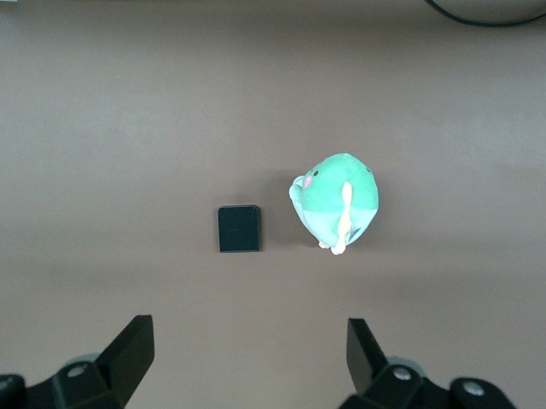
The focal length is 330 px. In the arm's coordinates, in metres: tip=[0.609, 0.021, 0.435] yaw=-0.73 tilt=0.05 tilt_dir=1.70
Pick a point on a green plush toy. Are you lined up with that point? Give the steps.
Green plush toy: at (334, 198)
Spot straight below the gripper: (276, 219)
Error right in the picture ~ 0.078 m
Error up in the picture ~ 0.048 m
Picture right, in the arm's axes = (cos(yaw), sin(yaw)) = (cos(-0.73), sin(-0.73)) = (0.745, -0.667)
Picture up, in the arm's axes = (-sin(yaw), cos(yaw)) = (0.667, 0.745)
Move = error right * picture right + error up * picture up = 0.078 * (0.745, -0.667) + 0.048 * (0.667, 0.745) = (0.090, -0.016) m
Target = tip + move = (0.609, 0.021) + (0.090, -0.016) = (0.699, 0.005) m
Distance to move = sqrt(0.090**2 + (-0.016)**2) = 0.091 m
Lined up (within 0.02 m)? 0.091 >= 0.02, so no
